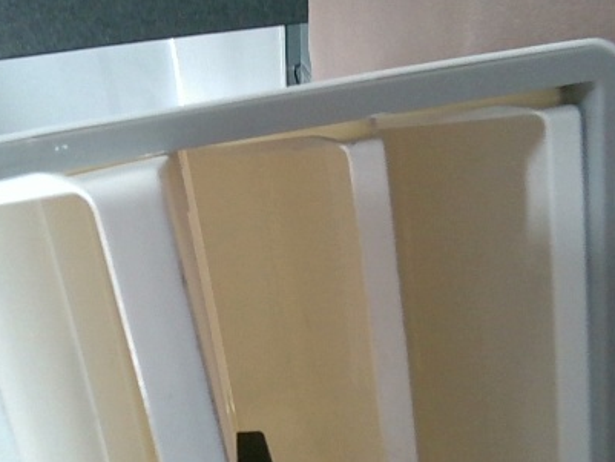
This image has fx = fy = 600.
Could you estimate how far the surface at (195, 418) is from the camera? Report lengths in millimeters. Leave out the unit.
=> 110
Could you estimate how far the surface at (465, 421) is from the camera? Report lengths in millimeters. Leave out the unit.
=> 304
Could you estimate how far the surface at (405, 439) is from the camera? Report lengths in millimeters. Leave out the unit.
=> 209
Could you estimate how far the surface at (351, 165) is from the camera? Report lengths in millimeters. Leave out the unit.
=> 188
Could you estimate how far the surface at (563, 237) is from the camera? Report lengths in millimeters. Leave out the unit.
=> 211
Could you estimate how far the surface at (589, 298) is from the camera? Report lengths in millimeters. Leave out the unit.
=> 212
